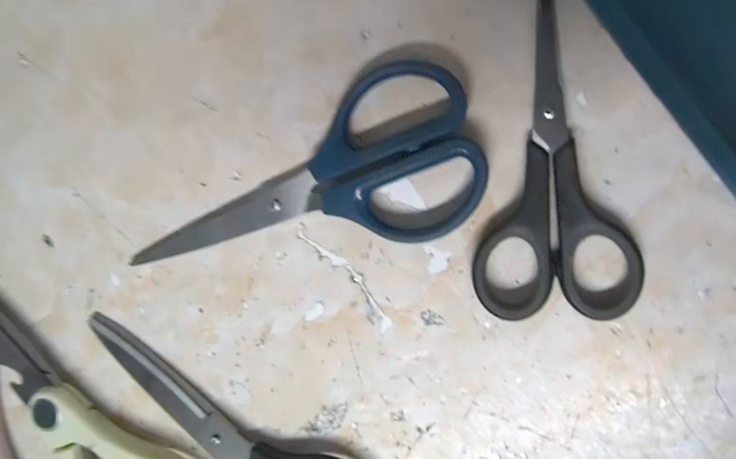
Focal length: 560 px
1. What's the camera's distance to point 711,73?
approximately 0.189m
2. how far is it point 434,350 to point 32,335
approximately 0.202m
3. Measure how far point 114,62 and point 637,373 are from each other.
approximately 0.255m
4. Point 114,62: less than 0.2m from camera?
no
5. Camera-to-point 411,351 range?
approximately 0.241m
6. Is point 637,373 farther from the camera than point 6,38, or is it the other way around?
point 6,38
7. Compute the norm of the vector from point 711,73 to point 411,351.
approximately 0.151m
